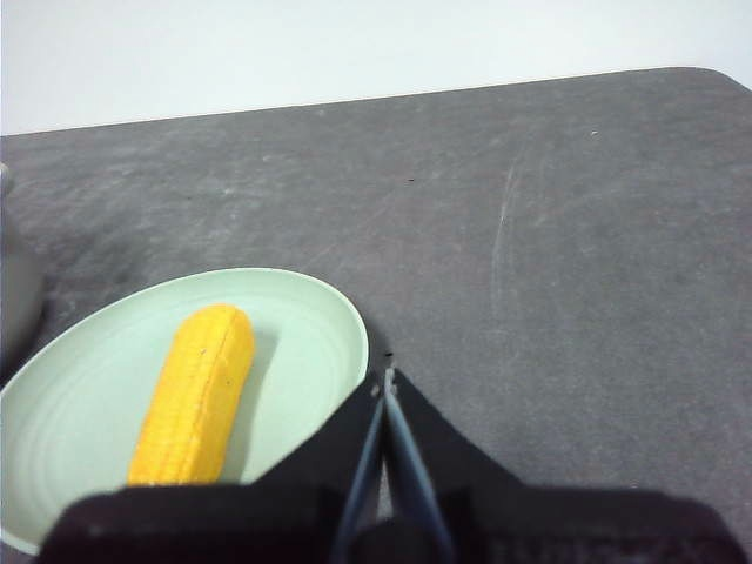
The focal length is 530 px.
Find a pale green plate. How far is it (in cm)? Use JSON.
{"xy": [76, 402], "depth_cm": 30.4}
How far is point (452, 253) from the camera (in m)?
0.394
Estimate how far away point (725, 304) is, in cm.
31.2
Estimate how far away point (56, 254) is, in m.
0.471
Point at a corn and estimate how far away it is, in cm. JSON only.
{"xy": [181, 447], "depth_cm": 22.7}
